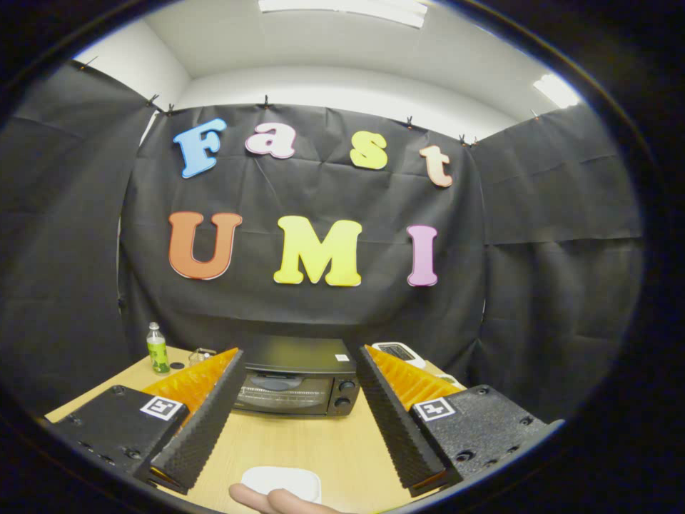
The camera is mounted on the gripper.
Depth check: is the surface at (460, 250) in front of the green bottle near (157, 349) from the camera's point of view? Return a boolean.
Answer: False
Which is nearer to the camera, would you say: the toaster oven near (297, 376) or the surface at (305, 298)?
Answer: toaster oven near (297, 376)
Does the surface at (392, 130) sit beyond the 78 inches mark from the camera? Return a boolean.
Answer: False
